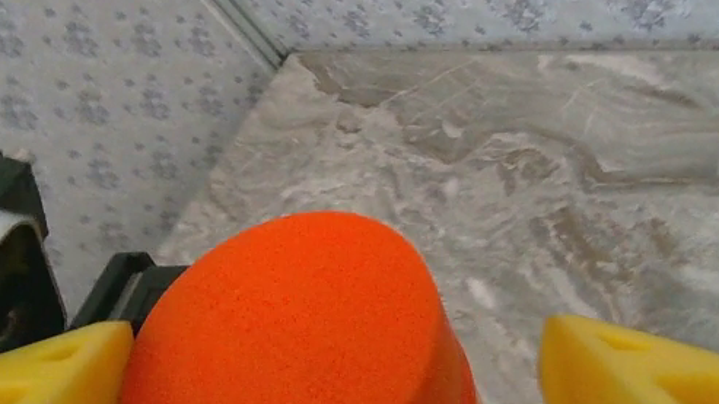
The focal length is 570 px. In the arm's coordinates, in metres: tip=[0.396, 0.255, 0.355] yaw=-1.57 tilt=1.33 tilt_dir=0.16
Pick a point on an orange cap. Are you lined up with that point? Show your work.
Orange cap: pixel (298, 358)
Going straight down, the gripper lands at: (340, 347)
Error right in the image ≈ 0.003 m
Error up in the image ≈ -0.009 m
Image right, in the arm's axes = (cos(yaw), sin(yaw)) = (cos(-1.57), sin(-1.57)) = (0.001, -1.000)
Image up, in the arm's axes = (-sin(yaw), cos(yaw)) = (1.000, 0.001)
Move = error right × image right + error up × image up = 0.003 × (0.001, -1.000) + (-0.009) × (1.000, 0.001) = (-0.009, -0.003) m
Target = tip + move = (0.396, 0.255) + (-0.009, -0.003) = (0.387, 0.252) m
Length of the move = √((-0.009)² + (-0.003)²) = 0.009 m
Lined up (within 0.02 m)? 0.009 < 0.02, so yes
